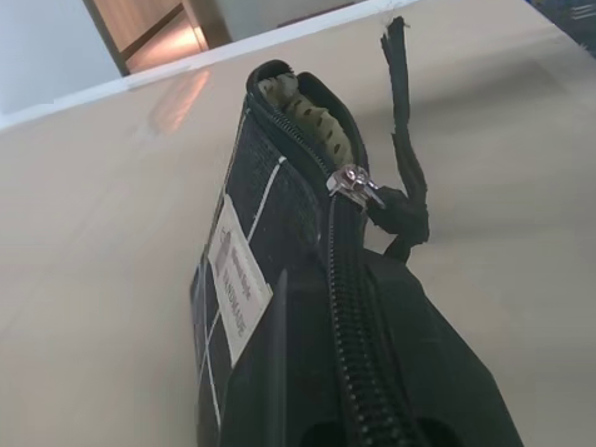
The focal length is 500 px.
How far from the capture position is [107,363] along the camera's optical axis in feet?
0.83

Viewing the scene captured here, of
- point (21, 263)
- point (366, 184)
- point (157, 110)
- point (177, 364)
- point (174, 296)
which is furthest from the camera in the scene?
point (157, 110)

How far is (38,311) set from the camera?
0.32 meters

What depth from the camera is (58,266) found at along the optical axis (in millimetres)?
362

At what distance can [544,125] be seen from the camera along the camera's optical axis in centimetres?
29.9

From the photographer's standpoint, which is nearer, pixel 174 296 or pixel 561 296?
pixel 561 296

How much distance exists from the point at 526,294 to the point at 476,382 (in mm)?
153

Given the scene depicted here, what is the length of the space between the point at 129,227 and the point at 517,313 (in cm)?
28.1

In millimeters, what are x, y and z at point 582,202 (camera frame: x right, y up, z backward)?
(134, 10, -234)

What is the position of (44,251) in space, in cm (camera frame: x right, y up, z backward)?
(-20.2, -2.2, -39.2)

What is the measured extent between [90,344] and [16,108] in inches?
34.18

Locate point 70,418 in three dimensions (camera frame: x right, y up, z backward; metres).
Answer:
(-0.108, -0.093, -0.230)

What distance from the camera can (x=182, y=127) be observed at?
1.718ft

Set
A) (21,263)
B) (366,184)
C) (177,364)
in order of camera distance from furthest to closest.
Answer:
(21,263), (177,364), (366,184)

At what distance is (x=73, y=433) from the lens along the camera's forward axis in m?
0.22

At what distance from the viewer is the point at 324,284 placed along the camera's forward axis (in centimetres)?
7.5

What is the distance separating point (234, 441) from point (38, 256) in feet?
1.25

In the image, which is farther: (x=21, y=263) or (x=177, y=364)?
(x=21, y=263)

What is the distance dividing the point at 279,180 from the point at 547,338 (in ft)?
0.40

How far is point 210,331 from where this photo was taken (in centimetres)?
18.0

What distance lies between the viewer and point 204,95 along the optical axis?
1.924 feet

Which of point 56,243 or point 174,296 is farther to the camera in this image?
point 56,243

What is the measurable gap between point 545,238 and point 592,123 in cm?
10.7
